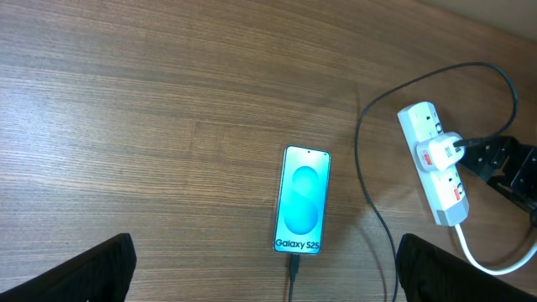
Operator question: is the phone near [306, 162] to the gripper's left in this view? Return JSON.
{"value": false}
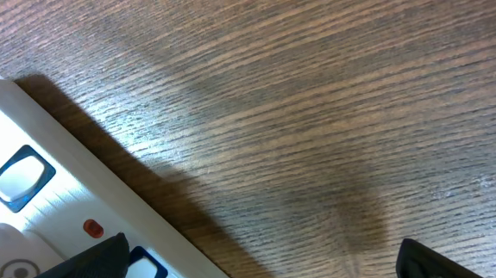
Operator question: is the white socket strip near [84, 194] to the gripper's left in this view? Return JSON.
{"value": true}
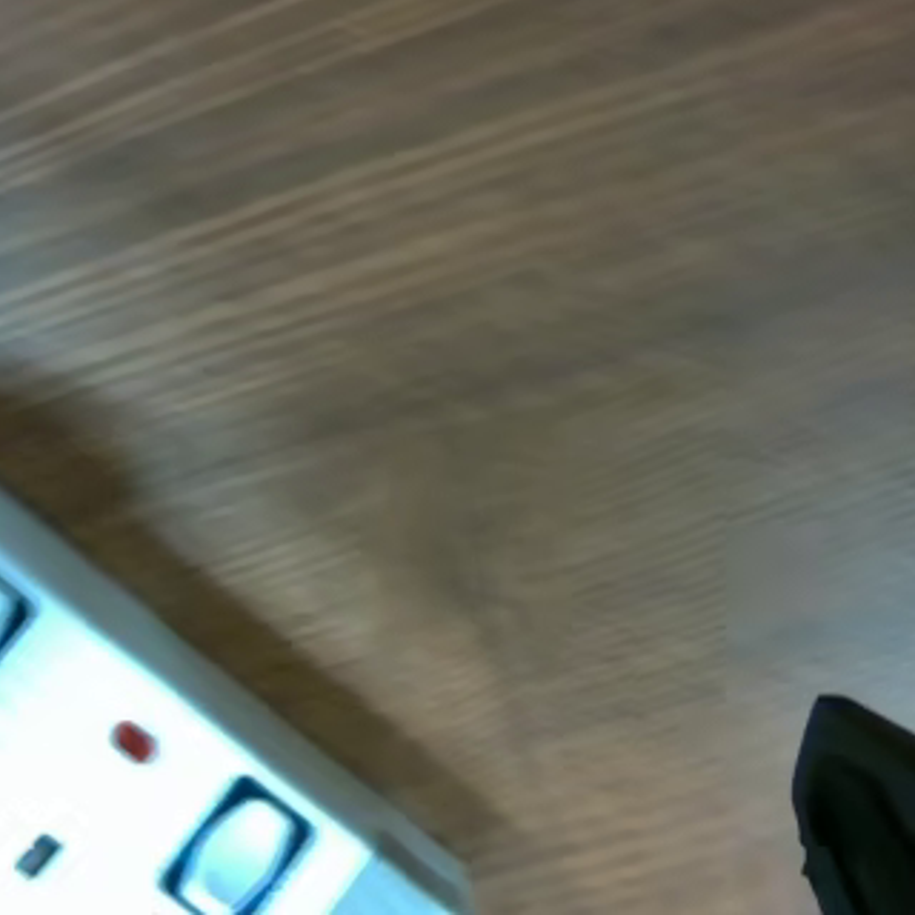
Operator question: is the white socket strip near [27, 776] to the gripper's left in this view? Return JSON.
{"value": true}
